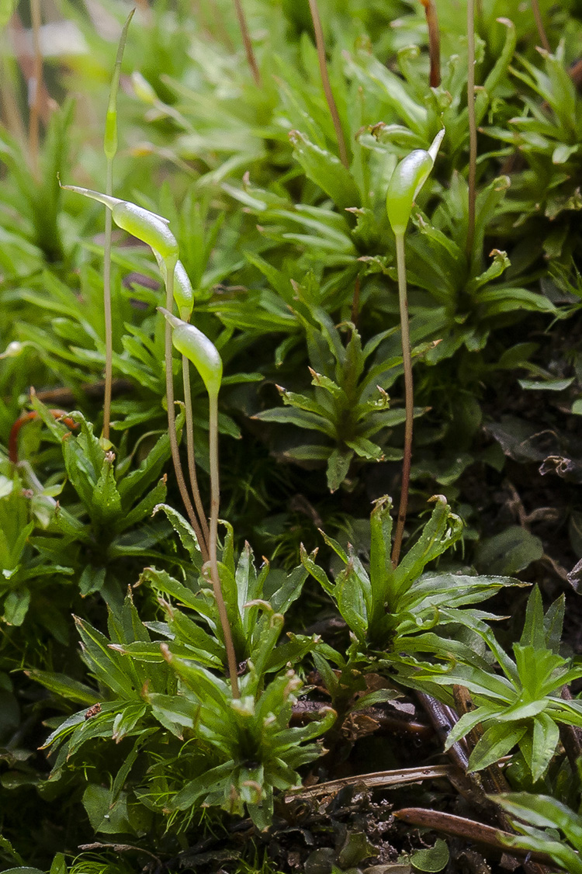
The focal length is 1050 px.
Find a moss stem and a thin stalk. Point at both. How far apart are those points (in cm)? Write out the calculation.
Moss stem: pixel (407, 396), depth: about 4.6 cm
Thin stalk: pixel (106, 250), depth: about 4.9 cm
Gap across the image: about 1.5 cm
Depth gap = 4.9 - 4.6 = 0.3 cm
Total distance = sqrt(gap across the image^2 + depth gap^2) = sqrt(1.5^2 + 0.3^2) = 1.5 cm
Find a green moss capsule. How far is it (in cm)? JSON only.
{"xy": [136, 221], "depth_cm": 4.2}
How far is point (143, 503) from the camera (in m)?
0.051
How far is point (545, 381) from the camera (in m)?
0.054
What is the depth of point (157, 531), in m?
0.052
